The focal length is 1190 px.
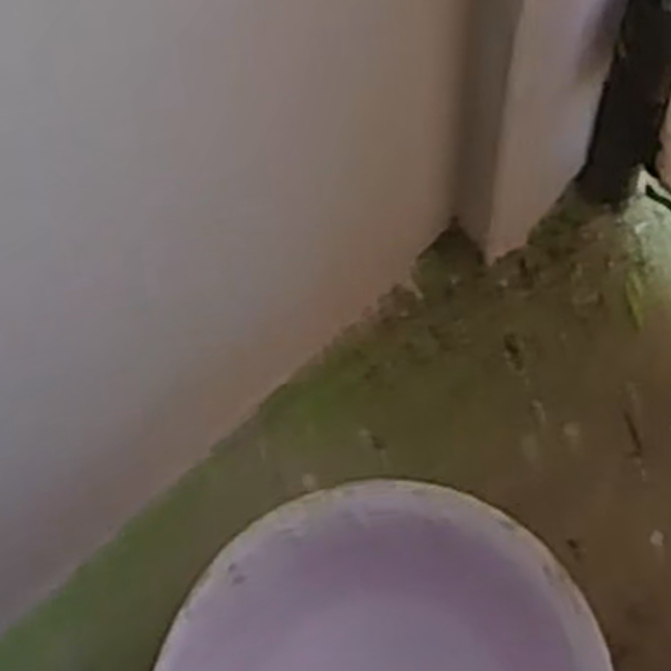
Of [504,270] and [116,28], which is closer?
[116,28]

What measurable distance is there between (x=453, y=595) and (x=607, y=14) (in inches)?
13.43

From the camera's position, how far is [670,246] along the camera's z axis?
815 millimetres

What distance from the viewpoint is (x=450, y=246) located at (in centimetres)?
83.1

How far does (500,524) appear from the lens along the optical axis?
63.1 centimetres

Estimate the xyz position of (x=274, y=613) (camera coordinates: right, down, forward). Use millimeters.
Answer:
(-36, 161, 687)

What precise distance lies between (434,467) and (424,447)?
0.01 metres

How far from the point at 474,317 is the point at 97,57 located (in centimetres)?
29.5

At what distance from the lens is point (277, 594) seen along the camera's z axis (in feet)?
2.21

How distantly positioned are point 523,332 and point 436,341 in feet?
0.19

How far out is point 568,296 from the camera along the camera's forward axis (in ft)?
2.65

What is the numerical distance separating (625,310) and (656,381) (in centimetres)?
5.3

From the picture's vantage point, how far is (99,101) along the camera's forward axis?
2.234 ft

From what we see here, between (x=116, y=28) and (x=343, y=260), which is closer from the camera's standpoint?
(x=116, y=28)

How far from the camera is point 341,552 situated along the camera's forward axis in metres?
0.66

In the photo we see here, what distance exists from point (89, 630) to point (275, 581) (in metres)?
0.15

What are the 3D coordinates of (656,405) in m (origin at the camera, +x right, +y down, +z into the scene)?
(0.212, 0.046, 0.780)

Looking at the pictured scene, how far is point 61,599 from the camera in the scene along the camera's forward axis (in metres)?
0.74

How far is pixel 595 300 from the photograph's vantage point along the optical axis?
2.645ft

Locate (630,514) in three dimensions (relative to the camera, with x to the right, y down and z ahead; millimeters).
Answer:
(189, 115, 755)

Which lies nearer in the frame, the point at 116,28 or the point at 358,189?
the point at 116,28
